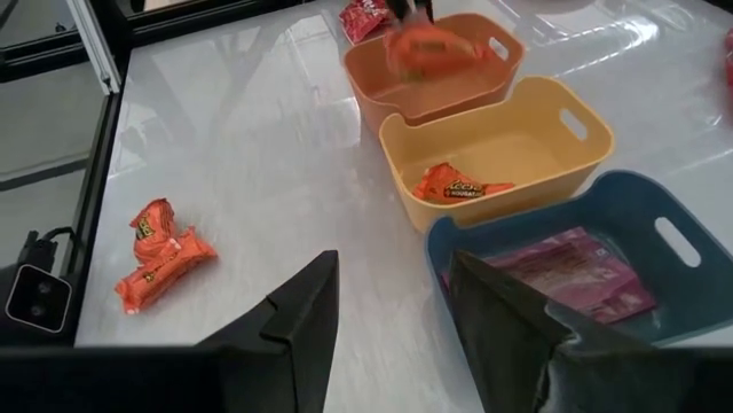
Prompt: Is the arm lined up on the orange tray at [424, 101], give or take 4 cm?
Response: nope

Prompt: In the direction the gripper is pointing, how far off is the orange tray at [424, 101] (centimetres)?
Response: 30.5 cm

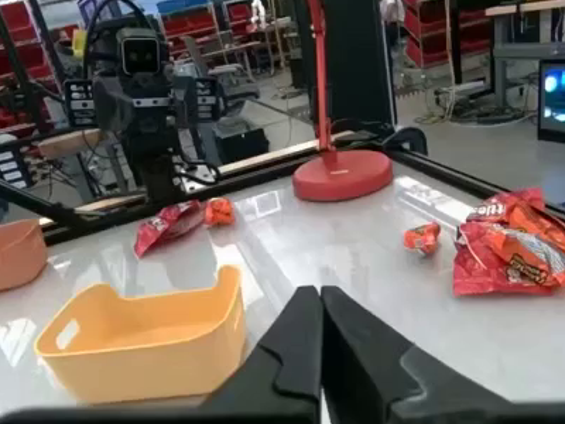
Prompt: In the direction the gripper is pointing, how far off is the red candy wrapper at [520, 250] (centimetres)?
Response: 25.0 cm

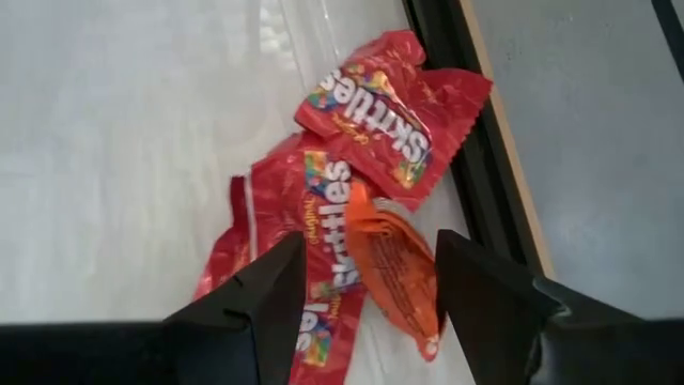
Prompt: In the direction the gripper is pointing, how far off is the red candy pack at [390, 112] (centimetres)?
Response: 5.4 cm

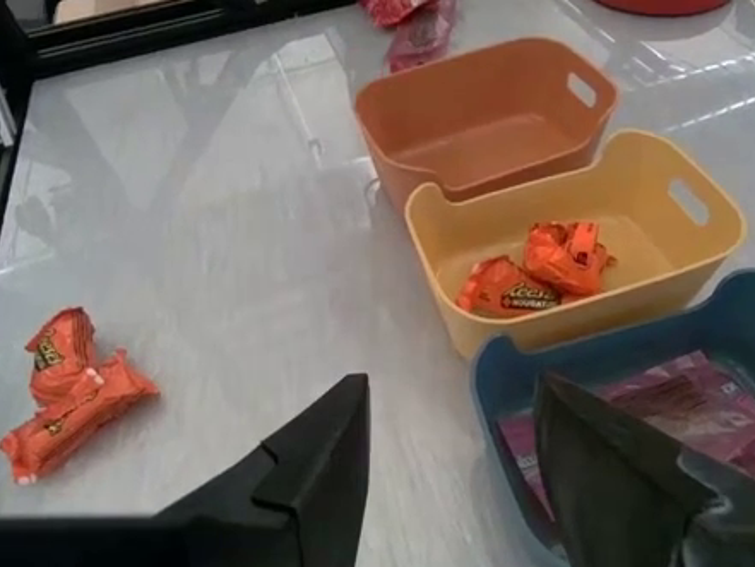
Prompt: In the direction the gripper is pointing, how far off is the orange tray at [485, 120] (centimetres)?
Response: 34.1 cm

